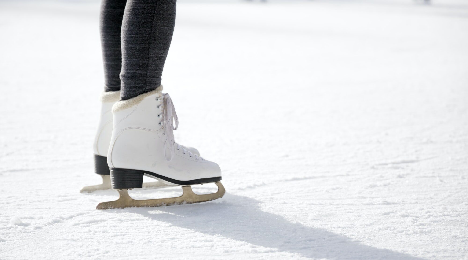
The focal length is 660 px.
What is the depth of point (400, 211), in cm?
143.1
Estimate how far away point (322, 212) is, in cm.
143.6
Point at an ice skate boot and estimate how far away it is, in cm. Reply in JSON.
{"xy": [153, 153], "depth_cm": 141.7}
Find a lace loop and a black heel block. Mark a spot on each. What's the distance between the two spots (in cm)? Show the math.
Lace loop: pixel (170, 127), depth ≈ 145.2 cm
Black heel block: pixel (126, 178), depth ≈ 141.1 cm
Offset across the image ≈ 14.3 cm
Depth offset = 145.2 − 141.1 = 4.1 cm
Total distance = √(offset across the image² + depth offset²) = √(14.3² + 4.1²) = 14.9 cm
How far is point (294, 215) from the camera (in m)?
1.414
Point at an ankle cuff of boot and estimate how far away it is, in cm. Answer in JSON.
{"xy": [135, 100], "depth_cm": 139.1}
